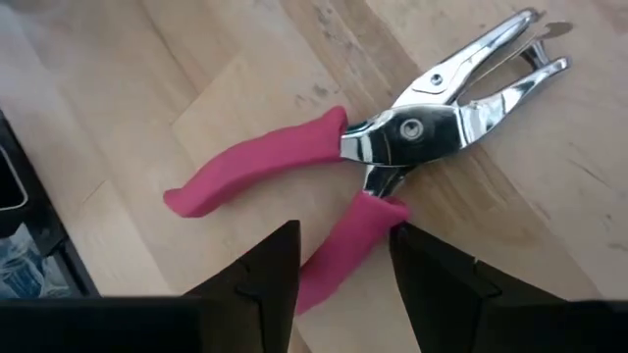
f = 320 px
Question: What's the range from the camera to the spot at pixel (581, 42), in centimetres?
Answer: About 7.9 cm.

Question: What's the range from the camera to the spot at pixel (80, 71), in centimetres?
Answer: About 13.6 cm.

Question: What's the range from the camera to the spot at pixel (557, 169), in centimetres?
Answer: About 8.4 cm.

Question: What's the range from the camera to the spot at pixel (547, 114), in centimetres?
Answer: About 8.3 cm.

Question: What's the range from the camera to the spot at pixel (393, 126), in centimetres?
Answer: About 8.6 cm.

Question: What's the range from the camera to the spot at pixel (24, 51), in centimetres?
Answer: About 14.5 cm.

